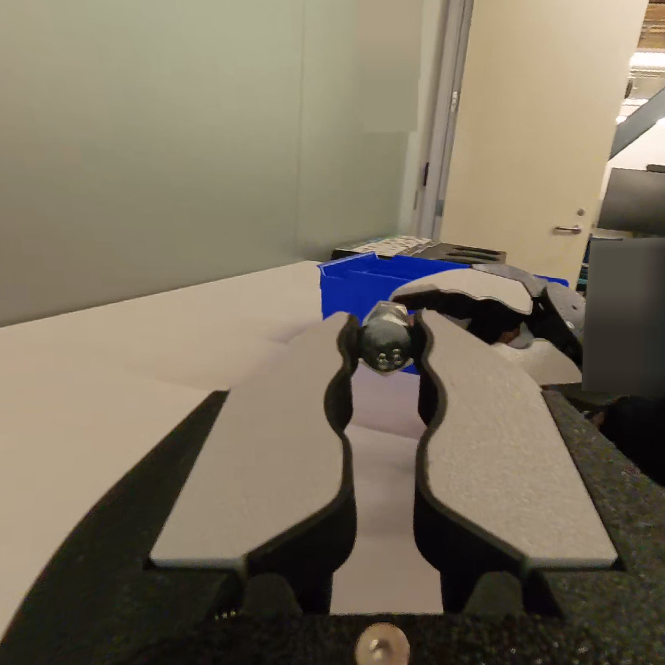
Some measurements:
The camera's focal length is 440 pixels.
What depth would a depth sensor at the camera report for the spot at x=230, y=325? around 58.5 cm
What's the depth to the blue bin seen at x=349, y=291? around 45.1 cm
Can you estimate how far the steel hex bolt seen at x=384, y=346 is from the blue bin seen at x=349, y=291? around 33.5 cm
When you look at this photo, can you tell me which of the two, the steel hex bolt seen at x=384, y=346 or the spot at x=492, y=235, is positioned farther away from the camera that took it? the spot at x=492, y=235
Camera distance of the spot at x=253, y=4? around 83.6 cm
